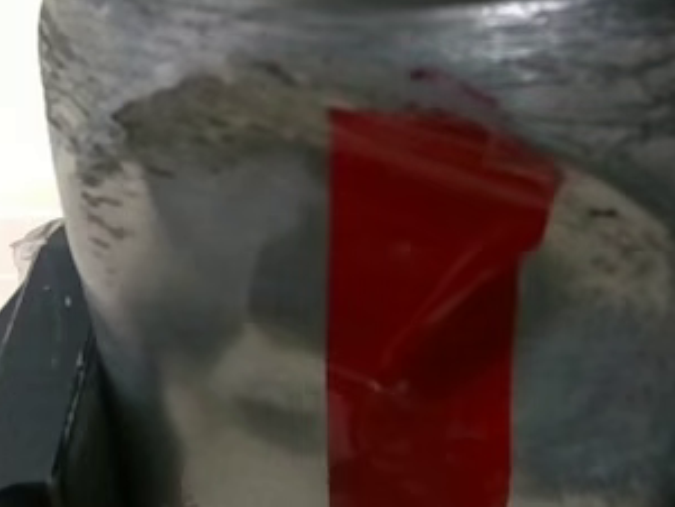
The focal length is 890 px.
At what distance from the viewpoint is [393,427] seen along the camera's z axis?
0.194 feet

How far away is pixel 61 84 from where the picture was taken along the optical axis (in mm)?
58

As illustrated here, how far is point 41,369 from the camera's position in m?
0.066

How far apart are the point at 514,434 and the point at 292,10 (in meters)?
0.030

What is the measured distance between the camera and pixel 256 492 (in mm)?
64

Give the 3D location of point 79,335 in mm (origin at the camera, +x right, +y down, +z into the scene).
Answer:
(-20, 6, 68)

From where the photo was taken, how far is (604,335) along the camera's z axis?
57 mm

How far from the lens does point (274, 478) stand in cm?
6.3

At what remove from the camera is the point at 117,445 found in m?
0.071

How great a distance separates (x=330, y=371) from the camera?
0.189 feet

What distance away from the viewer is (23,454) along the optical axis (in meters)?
0.060

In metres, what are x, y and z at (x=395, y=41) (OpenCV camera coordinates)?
(0.003, -0.013, 0.053)

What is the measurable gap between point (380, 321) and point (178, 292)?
0.013m

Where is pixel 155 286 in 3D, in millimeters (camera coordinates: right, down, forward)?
(-12, 2, 58)
